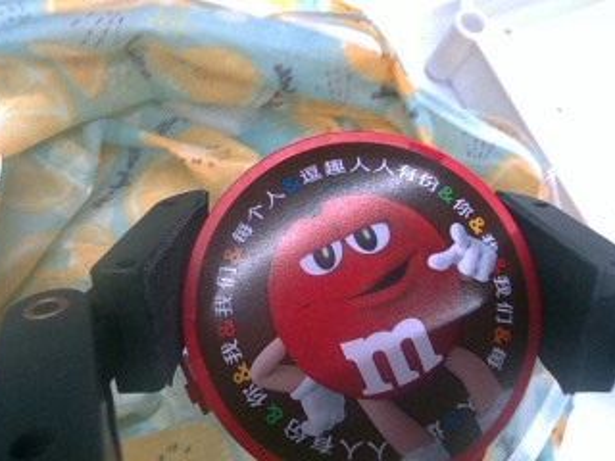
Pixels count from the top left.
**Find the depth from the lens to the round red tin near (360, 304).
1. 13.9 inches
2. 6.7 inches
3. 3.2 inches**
3

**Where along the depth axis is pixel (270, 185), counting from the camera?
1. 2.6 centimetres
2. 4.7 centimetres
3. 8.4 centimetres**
3

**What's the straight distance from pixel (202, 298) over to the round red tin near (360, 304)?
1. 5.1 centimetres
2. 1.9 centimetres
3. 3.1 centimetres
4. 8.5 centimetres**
3

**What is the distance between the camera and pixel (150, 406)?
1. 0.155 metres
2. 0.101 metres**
1

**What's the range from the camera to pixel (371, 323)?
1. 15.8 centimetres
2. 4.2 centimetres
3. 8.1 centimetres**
3

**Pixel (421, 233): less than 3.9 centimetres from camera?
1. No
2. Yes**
1

